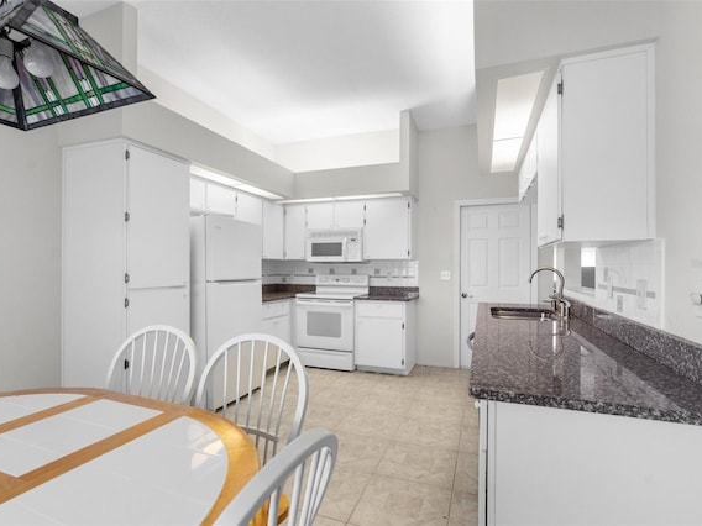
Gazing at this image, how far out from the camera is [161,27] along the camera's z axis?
8.39 feet

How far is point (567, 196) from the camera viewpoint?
1.68m

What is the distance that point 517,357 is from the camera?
1483 millimetres

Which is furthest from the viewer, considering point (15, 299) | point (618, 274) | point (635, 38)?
point (15, 299)

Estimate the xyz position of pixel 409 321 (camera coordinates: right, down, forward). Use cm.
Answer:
(67, 68, 435)

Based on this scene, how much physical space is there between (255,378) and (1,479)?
2.86 metres

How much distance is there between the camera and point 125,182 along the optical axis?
2.40 meters

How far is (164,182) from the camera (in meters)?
2.71

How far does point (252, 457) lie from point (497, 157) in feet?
10.9

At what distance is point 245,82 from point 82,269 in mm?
2075

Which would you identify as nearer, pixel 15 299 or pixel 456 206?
pixel 15 299

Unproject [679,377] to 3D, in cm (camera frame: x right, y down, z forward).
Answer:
(107, 37, 125)

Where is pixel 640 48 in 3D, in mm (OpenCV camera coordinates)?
(1181, -875, 1564)

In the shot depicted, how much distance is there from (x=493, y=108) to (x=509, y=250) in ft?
7.96

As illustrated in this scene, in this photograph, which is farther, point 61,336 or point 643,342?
point 61,336

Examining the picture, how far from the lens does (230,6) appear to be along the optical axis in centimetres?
237

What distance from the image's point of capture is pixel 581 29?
1587mm

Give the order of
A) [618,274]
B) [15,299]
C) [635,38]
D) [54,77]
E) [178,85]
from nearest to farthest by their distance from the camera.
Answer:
[54,77]
[635,38]
[618,274]
[15,299]
[178,85]

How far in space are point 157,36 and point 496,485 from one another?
331 centimetres

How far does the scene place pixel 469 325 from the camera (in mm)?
4475

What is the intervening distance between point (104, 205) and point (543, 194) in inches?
108

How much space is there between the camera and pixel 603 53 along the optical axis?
1.61 meters
